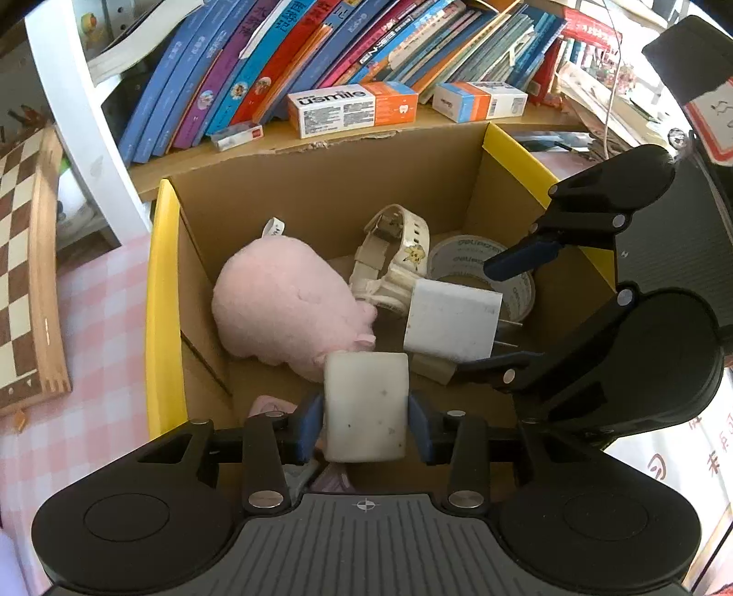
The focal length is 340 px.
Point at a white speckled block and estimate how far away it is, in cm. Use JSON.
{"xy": [367, 385], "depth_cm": 13.8}
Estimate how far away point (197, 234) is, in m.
0.211
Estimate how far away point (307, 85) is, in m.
0.327
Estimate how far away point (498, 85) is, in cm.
38.7
